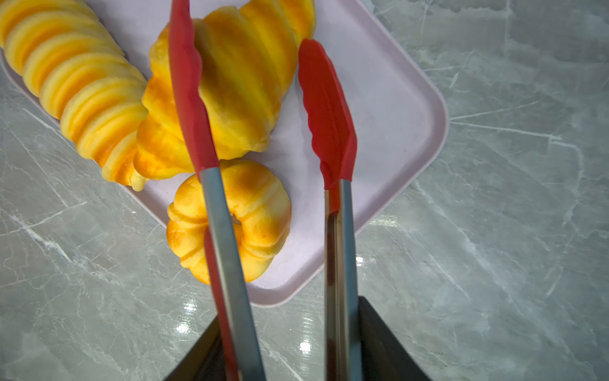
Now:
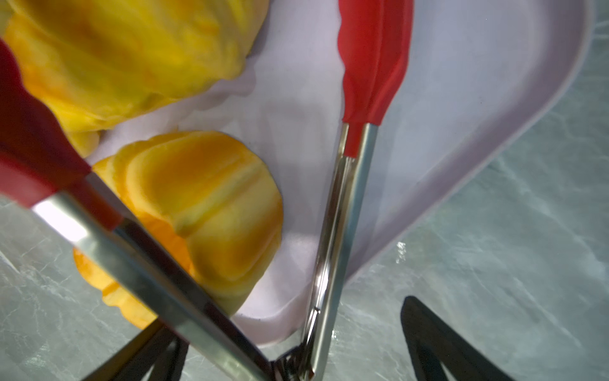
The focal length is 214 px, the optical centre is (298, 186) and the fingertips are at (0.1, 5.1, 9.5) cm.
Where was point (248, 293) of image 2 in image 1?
[271, 260]
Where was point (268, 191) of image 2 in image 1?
[284, 198]
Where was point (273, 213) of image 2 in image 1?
[287, 212]
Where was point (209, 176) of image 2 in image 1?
[258, 186]
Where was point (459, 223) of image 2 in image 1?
[397, 221]
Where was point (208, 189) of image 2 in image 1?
[258, 194]
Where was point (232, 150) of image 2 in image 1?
[265, 173]
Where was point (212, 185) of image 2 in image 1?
[260, 192]
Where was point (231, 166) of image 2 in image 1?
[266, 182]
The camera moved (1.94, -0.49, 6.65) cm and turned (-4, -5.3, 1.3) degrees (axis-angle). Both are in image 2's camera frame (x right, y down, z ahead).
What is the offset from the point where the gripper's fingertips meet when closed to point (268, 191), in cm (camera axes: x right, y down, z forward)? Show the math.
Match in image 1: (284, 198)
Lens distortion: small
With the camera's turn undone = (284, 198) rotated by (4, 5.3, -1.3) degrees = (304, 183)
Disparity in x = 304 - 268 = 36 px
Pixels from centre = 304 - 298 = 6 px
Depth = (focal length * move right - pixels from centre * move ahead) / disparity = (214 * 1.94 - 6 * 6.65) / 36 = (415.16 - 39.9) / 36 = 375.26 / 36 = 10.4 cm
Right of the camera = (x - centre x) * depth / focal length = (268 - 298) * 10.4 / 214 = -1.5 cm
Down from the camera = (y - centre y) * depth / focal length = (191 - 186) * 10.4 / 214 = 0.2 cm
From the fingertips = (right, down, depth) - fingertips = (-1.5, 0.2, 10.4) - (0.1, 5.1, 9.5) = (-1.6, -4.9, 0.9) cm
Would closing now pinch that exact spot? no
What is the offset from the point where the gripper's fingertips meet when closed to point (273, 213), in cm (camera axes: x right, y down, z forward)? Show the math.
Match in image 1: (287, 212)
Lens distortion: small
With the camera's turn undone = (287, 212) rotated by (4, 5.3, -1.3) degrees = (307, 197)
Disparity in x = 307 - 273 = 34 px
Pixels from centre = 307 - 298 = 9 px
Depth = (focal length * move right - pixels from centre * move ahead) / disparity = (214 * 1.94 - 9 * 6.65) / 34 = (415.16 - 59.85) / 34 = 355.31 / 34 = 10.5 cm
Right of the camera = (x - centre x) * depth / focal length = (273 - 298) * 10.5 / 214 = -1.2 cm
Down from the camera = (y - centre y) * depth / focal length = (213 - 186) * 10.5 / 214 = 1.3 cm
From the fingertips = (right, down, depth) - fingertips = (-1.2, 1.3, 10.5) - (0.1, 5.1, 9.5) = (-1.3, -3.8, 1.0) cm
Would closing now pinch that exact spot? no
